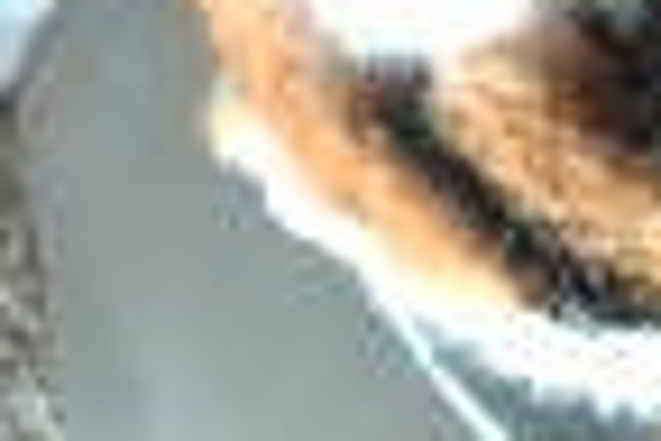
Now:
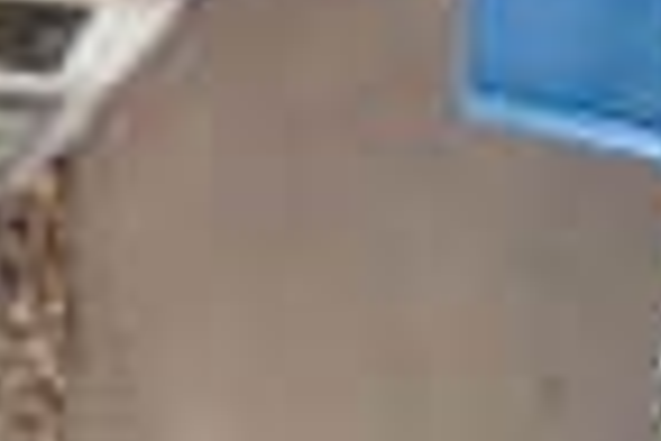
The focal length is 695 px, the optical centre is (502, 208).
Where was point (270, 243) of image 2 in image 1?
[216, 175]
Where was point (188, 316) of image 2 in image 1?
[145, 253]
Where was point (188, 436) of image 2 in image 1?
[160, 373]
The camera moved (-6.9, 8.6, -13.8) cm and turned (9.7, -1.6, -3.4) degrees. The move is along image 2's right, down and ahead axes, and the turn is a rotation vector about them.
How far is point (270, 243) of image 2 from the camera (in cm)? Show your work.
In image 1: (216, 175)
Lens distortion: too large to triangulate
Depth ≈ 219.9 cm
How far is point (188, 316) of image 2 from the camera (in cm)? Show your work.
In image 1: (145, 253)
Lens distortion: too large to triangulate
Depth ≈ 263.8 cm
